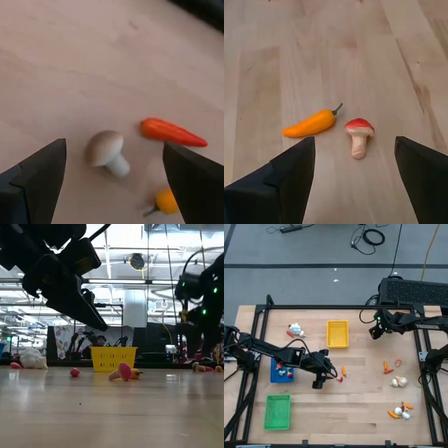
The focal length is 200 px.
side offset from the gripper to the pale mushroom at 107,151 (centimetres): left by 0.4
the pale mushroom at 107,151 vert. offset from the tool axis, wrist cam (centimetres): down by 1.9
forward gap from the fingertips along the gripper's axis to the pale mushroom at 107,151 (centimetres): 2.8
